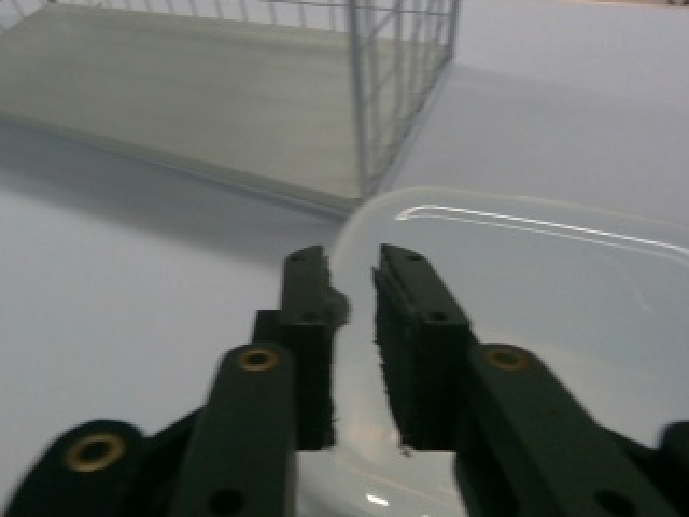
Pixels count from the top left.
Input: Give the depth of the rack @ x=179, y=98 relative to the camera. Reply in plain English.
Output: 30.5cm or so.
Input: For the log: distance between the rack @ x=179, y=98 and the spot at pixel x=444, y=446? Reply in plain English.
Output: ~29.4cm
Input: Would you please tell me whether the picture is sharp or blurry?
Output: Somewhat soft and blurry.
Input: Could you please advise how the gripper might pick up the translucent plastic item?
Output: It would be best to grip it gently by its rim so that the plastic isn't bent or tipped.
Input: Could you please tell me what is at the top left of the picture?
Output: It is a wire-sided basket or rack with a flat, pale base.
